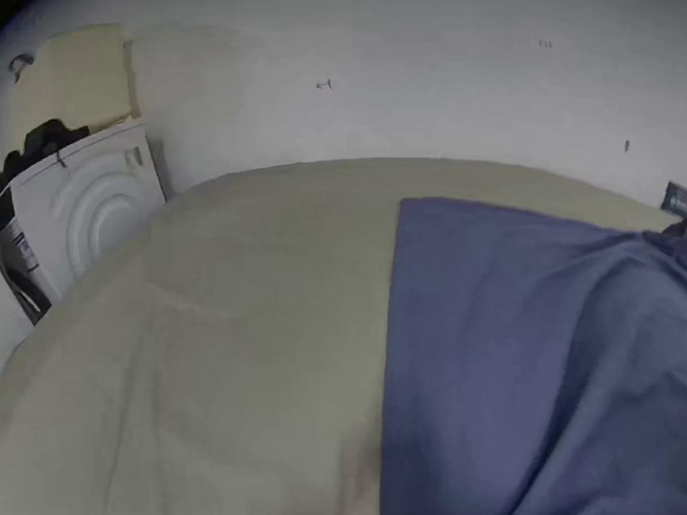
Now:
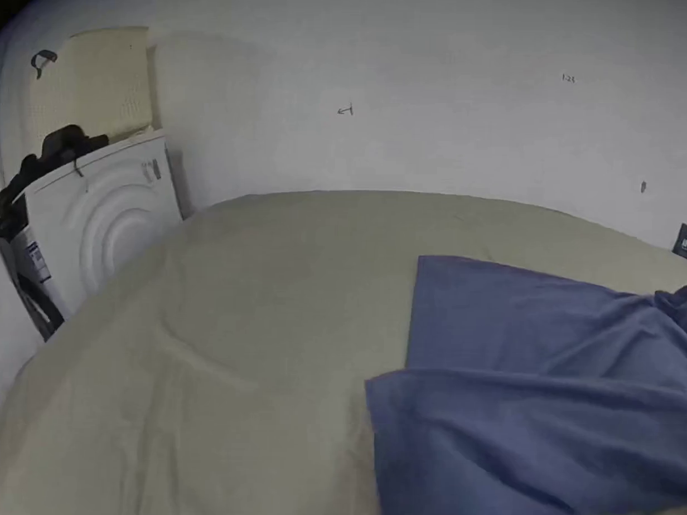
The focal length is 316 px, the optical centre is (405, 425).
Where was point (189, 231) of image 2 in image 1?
[173, 207]
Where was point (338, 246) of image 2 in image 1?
[321, 200]
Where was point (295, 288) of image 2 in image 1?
[279, 234]
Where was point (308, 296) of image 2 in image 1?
[293, 238]
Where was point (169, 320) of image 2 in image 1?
[155, 277]
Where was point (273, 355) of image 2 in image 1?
[258, 287]
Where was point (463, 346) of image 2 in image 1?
[448, 266]
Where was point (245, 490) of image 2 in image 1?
[227, 402]
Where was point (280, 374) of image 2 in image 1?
[265, 300]
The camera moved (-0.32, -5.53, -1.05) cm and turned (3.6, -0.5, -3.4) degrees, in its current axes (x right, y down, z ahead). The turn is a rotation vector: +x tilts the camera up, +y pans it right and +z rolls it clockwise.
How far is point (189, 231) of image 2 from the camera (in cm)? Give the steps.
In image 1: (173, 207)
Lens distortion: too large to triangulate
Depth by eye ≈ 58.0 cm
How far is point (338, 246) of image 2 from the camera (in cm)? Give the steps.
In image 1: (321, 200)
Lens distortion: too large to triangulate
Depth by eye ≈ 43.7 cm
